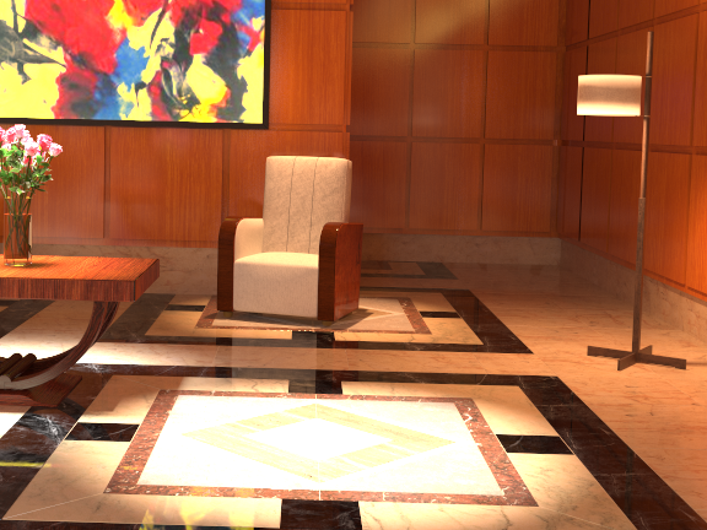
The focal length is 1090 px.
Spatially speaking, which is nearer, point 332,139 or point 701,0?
point 701,0

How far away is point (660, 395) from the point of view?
195 inches

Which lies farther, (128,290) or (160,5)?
(160,5)

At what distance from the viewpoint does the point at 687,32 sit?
6394 mm

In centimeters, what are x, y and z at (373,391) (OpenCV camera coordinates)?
(9, 55, 480)

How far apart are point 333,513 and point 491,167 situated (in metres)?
6.52

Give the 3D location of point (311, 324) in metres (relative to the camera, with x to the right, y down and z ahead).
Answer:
(-0.25, 0.35, 6.38)

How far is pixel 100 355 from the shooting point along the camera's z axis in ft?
17.5

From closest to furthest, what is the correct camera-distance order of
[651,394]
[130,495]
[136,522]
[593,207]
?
[136,522]
[130,495]
[651,394]
[593,207]

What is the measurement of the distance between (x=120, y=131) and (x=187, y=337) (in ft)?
6.38

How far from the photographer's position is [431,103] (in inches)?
370

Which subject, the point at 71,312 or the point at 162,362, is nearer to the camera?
the point at 162,362

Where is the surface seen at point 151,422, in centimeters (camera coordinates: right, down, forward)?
(-78, 61, 417)

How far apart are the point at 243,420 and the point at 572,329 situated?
9.32ft

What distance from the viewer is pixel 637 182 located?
7314 mm

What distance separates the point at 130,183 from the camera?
7.20 m

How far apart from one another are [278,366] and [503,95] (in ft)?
16.0

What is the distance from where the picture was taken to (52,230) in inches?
284

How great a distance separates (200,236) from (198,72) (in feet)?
3.57

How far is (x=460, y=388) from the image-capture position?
194 inches

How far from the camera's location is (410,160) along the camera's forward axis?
947 cm

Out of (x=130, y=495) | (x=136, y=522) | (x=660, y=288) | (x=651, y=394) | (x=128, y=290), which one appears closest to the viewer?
(x=136, y=522)

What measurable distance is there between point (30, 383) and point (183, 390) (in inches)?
26.1
